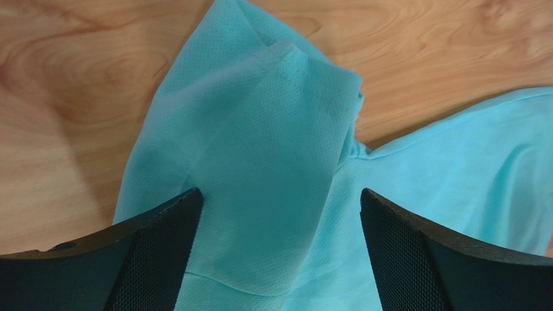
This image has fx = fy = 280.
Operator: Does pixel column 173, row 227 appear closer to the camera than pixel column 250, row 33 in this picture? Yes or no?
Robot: yes
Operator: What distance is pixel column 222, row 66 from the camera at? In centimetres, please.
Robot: 14.0
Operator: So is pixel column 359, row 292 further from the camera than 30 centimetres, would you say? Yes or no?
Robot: no
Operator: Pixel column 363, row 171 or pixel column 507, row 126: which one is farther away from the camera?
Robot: pixel column 507, row 126
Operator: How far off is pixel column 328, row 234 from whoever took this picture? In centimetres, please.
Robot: 19.5
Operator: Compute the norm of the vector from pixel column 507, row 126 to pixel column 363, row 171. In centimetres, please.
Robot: 17.8
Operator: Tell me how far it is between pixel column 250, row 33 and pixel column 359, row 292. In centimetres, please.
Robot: 20.2
